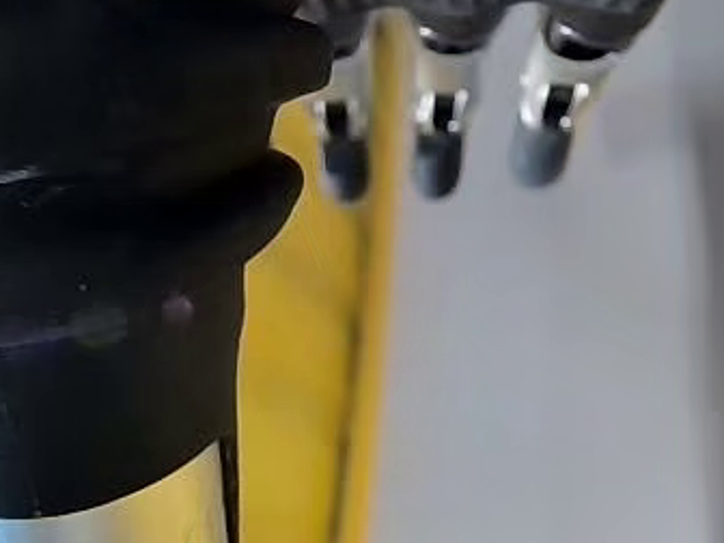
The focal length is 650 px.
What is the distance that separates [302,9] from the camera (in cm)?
10.2

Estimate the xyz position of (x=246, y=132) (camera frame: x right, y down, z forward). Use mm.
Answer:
(-12, -14, 66)

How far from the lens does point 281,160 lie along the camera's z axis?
7.5 centimetres

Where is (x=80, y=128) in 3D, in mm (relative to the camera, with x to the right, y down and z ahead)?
(-23, -12, 54)

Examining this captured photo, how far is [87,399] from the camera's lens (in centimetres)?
7.1

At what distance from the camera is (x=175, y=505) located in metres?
0.085

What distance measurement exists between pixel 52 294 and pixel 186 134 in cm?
1.9

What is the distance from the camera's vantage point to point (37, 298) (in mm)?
60

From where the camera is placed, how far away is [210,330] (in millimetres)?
75

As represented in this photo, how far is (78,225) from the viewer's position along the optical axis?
6.0cm

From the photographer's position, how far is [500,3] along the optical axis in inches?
3.99

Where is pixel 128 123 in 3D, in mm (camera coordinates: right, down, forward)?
(-20, -13, 55)

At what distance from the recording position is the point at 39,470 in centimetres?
7.5
